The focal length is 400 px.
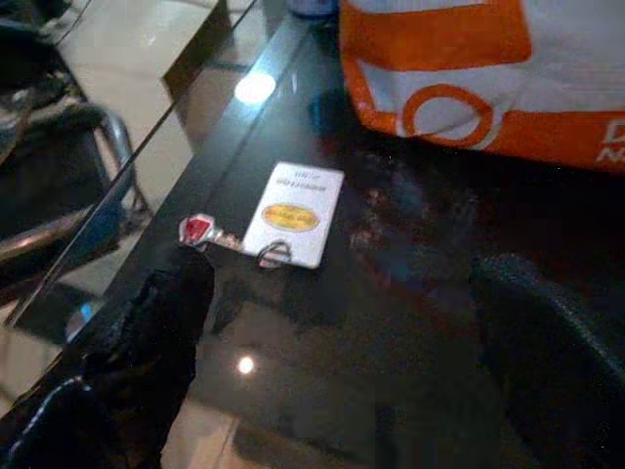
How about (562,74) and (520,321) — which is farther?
(562,74)

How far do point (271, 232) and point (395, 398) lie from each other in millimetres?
120

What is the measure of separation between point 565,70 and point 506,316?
0.19m

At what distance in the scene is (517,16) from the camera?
19.8cm

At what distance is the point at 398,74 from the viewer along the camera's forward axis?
0.26 metres

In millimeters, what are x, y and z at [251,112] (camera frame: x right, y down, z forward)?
(-48, -101, 330)

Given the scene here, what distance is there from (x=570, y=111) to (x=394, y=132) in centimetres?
11.0

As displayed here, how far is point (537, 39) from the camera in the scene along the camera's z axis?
0.20 m

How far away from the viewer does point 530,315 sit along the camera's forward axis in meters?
0.07

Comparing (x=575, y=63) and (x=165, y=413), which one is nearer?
(x=165, y=413)

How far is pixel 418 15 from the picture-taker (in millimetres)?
223

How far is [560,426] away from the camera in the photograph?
6.6cm

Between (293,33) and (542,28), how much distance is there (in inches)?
10.01

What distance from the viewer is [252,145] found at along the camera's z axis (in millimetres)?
308

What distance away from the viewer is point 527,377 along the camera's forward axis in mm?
74

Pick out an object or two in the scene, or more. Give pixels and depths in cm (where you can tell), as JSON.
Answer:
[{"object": "keys", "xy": [226, 238], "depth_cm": 25.9}, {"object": "white rectangular tag", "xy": [294, 212], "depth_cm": 26.0}, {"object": "dark glossy tabletop", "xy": [410, 293]}]

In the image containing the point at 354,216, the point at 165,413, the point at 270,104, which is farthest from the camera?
the point at 270,104

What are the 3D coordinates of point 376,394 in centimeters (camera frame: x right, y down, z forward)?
(3.6, 8.5, 20.7)
